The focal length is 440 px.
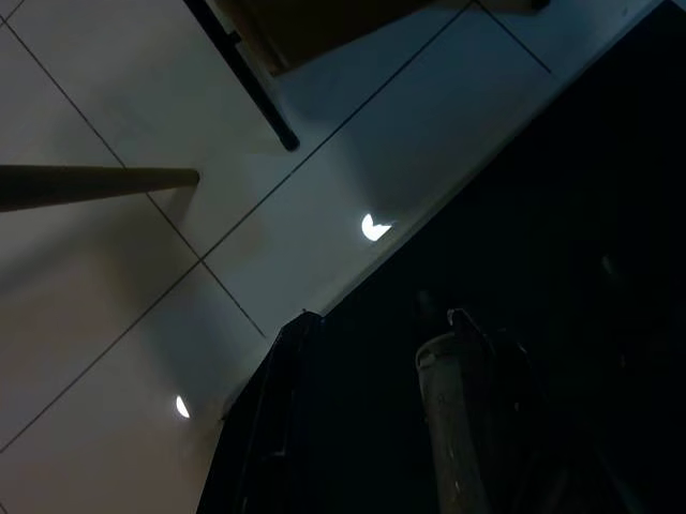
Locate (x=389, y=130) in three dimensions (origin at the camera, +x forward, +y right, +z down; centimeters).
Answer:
(68.5, 6.4, -20.6)

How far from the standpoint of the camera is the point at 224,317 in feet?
2.403

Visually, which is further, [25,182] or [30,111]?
[30,111]

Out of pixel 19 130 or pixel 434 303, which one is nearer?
pixel 434 303

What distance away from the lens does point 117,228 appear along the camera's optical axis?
2.478 feet

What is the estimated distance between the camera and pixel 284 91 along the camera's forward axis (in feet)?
2.328

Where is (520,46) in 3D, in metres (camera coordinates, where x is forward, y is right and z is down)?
(0.654, 0.261, -0.327)

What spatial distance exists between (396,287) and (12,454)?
77.5 centimetres

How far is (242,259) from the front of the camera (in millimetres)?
725

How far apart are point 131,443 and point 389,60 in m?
0.795

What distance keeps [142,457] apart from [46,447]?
19.0cm

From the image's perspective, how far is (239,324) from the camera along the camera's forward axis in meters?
0.728

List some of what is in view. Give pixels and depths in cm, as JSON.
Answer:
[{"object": "thin black chair leg", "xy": [252, 91], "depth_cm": 60.2}]

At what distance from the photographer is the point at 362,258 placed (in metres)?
0.694

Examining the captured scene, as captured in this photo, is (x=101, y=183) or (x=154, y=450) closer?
(x=101, y=183)

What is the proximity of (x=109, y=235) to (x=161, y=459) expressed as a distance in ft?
1.339

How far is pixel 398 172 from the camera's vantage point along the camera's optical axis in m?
0.684

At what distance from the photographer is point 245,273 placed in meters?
0.724
